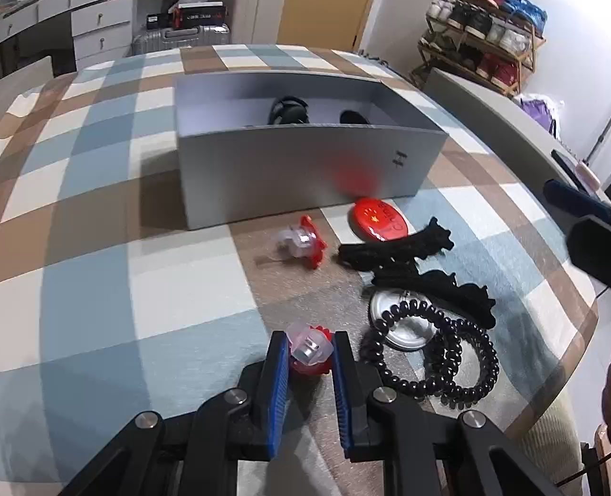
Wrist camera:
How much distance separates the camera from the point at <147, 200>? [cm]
17.5cm
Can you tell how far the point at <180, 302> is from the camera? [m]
0.137m
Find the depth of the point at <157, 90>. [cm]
28.7cm
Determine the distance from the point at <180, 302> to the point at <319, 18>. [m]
2.445m
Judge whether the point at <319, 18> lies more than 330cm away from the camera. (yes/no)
no
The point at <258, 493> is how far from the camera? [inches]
3.4in
